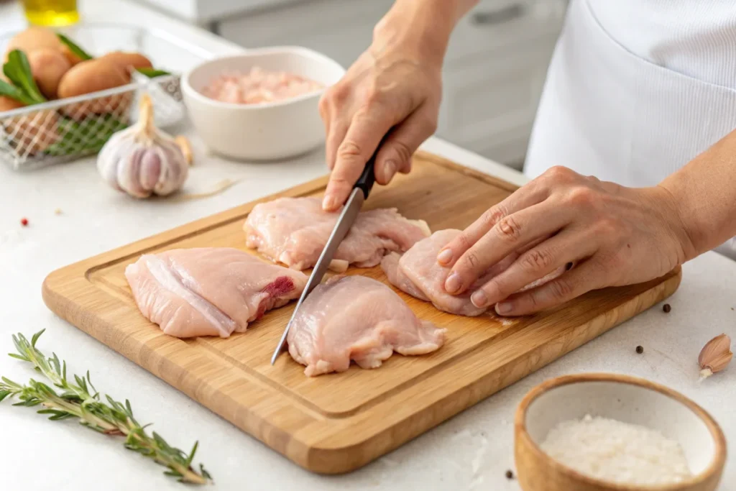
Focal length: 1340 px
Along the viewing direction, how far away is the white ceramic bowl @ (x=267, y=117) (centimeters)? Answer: 121.0 cm
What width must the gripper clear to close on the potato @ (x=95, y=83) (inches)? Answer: 2.6 in
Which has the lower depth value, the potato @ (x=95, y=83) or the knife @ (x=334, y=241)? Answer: The knife
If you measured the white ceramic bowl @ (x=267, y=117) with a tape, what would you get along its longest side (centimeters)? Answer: 14.4 cm
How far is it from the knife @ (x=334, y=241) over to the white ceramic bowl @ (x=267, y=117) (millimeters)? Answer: 206 mm
